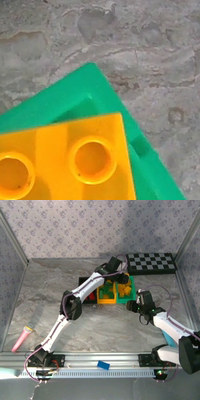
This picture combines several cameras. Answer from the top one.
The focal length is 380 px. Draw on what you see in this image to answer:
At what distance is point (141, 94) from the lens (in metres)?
0.24

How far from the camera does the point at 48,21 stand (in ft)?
0.75

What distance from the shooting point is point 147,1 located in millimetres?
271

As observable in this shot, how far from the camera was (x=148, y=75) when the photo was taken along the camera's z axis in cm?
25.1

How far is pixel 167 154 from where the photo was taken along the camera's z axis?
0.24 meters

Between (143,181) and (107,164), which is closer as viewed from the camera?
(107,164)

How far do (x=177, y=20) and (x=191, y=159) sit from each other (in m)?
0.10

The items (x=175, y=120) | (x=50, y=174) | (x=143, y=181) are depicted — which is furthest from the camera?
(x=175, y=120)

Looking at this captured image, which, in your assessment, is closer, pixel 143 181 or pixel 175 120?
pixel 143 181

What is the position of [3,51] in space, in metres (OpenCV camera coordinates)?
(-0.053, -0.026, 0.207)

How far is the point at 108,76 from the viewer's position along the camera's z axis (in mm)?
235

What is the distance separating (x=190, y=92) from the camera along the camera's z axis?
26.4cm

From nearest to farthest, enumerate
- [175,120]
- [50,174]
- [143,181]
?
1. [50,174]
2. [143,181]
3. [175,120]

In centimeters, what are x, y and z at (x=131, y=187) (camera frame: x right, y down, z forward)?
(0.6, 1.8, 7.6)

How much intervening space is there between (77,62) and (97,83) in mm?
96

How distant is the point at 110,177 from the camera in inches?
2.96

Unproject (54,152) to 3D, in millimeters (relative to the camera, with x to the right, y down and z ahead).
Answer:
(-9, 10, 74)

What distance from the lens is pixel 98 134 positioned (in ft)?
0.25

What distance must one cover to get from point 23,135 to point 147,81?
182 millimetres

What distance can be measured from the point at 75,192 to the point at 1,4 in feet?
0.55

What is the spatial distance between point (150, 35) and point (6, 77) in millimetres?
108

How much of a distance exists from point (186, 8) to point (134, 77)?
79mm
